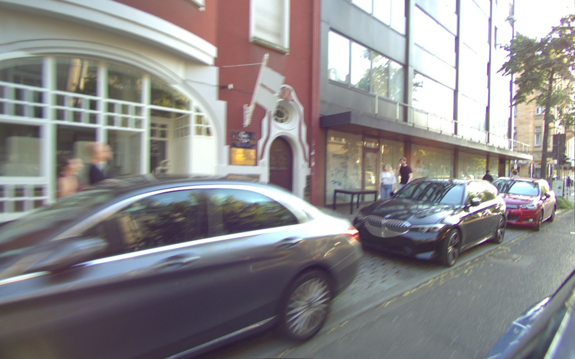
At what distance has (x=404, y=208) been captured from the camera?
5.45 m

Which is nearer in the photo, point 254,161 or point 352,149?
point 254,161

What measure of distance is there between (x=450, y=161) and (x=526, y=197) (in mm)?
9089

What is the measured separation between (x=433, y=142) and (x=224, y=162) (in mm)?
11339

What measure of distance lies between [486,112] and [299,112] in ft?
62.7

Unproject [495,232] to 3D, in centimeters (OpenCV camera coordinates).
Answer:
(477, 123, 670)

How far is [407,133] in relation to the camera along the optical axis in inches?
462

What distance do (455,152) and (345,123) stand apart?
11.8 m

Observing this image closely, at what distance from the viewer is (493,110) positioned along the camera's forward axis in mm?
21753

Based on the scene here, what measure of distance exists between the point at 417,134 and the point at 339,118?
4.28m

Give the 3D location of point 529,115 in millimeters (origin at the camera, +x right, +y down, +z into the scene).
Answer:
(31805, -7466, 38399)

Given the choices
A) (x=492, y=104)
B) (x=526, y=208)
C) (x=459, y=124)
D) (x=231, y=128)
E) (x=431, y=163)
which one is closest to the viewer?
(x=231, y=128)

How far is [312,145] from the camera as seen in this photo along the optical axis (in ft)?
31.5

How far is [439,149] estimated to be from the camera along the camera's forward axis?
16.3 m

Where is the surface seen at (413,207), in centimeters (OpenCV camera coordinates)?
(236, 55, 542)

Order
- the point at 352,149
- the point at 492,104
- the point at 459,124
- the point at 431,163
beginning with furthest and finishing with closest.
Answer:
the point at 492,104, the point at 459,124, the point at 431,163, the point at 352,149

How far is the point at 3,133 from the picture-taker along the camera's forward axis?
29.7 ft

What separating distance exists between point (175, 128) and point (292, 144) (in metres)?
3.52

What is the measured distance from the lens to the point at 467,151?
19.0m

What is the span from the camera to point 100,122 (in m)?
5.95

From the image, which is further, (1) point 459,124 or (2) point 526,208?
(1) point 459,124

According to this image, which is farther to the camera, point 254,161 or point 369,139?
point 369,139

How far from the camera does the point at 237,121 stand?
7942 millimetres
